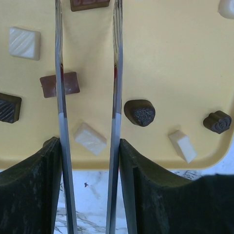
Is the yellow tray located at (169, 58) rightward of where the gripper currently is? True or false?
True
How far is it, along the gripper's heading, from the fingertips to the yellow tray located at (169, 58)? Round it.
Approx. 10 centimetres
